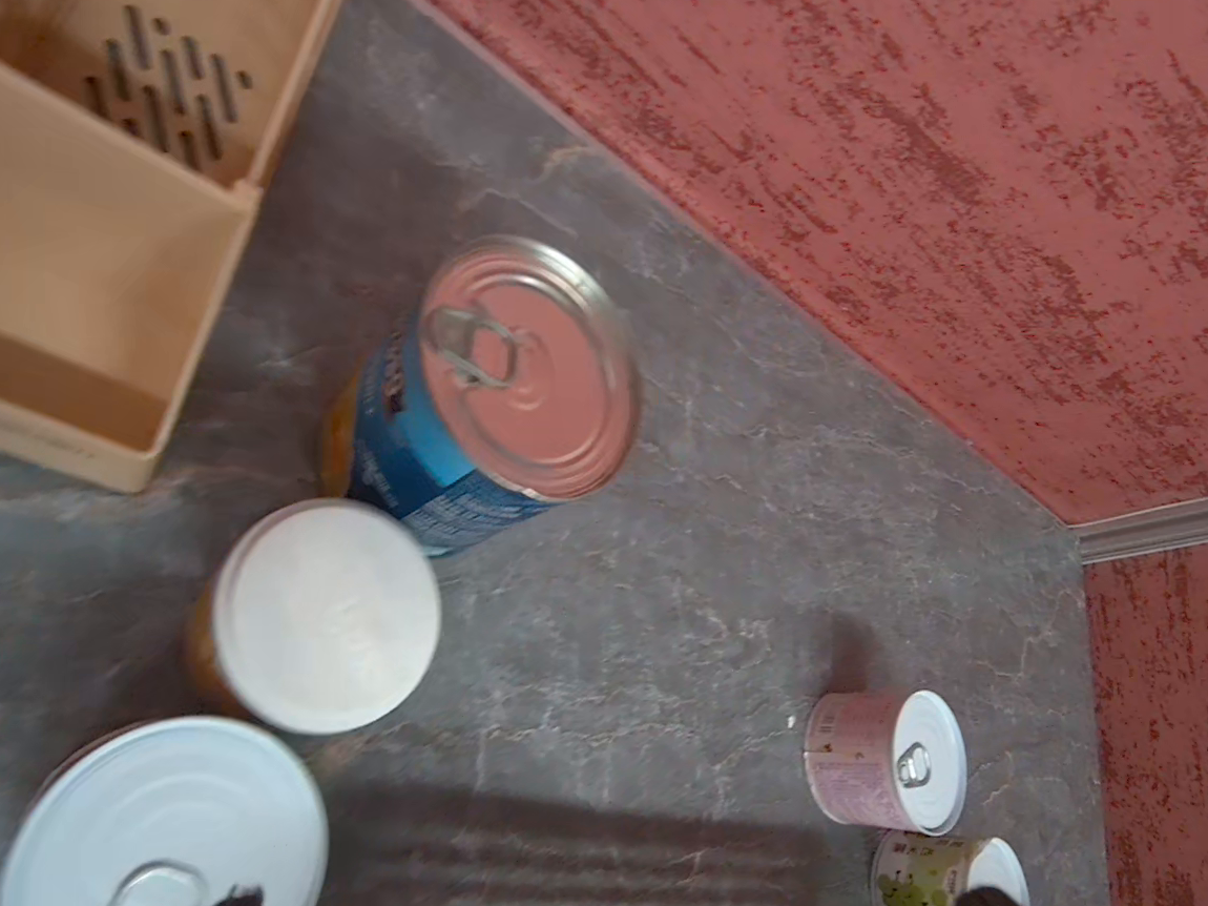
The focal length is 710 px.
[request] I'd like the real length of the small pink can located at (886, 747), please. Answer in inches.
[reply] about 3.8 in
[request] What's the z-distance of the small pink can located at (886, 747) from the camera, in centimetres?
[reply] about 39.7 cm
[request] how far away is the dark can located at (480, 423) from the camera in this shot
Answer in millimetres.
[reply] about 219 mm
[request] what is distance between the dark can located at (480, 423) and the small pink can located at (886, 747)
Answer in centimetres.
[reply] about 30.2 cm
